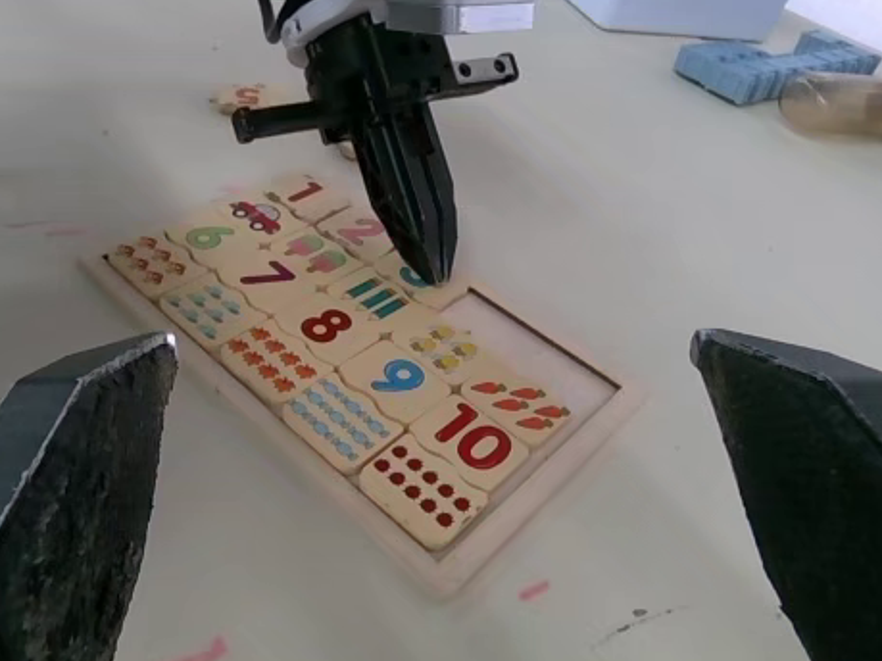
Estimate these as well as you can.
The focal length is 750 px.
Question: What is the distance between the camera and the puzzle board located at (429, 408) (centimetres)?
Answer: Roughly 26.6 cm.

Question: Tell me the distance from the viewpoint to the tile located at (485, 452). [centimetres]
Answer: About 25.5 cm from the camera.

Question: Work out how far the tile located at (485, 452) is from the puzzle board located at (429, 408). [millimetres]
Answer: ~25 mm

